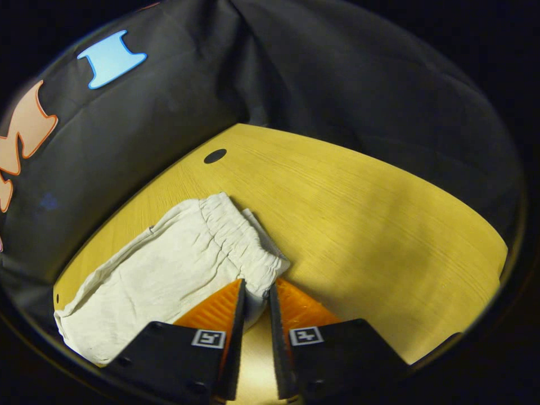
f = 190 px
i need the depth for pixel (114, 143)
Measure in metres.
0.278 metres.

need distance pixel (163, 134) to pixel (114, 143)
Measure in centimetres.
13.2 centimetres.

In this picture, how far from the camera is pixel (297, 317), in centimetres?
7.7 centimetres.

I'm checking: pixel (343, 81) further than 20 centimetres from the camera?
Yes.

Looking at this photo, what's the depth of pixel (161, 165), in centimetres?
40.1 centimetres.

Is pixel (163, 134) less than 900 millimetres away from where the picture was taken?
Yes.

